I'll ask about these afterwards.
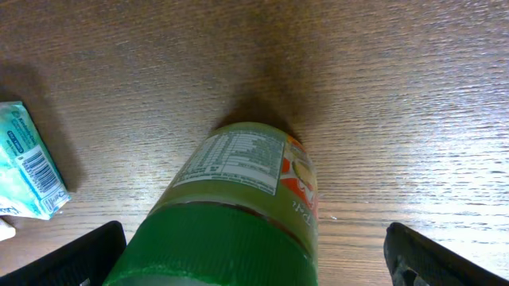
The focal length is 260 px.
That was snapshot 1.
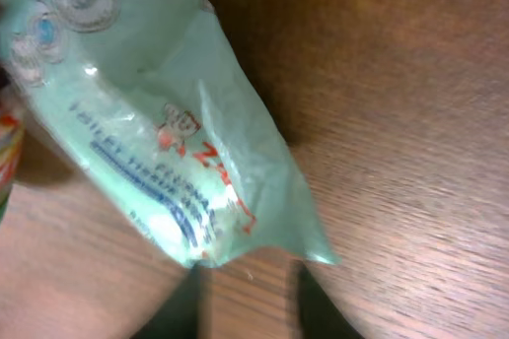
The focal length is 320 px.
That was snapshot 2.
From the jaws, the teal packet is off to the left as seen in the photo.
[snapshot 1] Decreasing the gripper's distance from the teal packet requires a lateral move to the left.
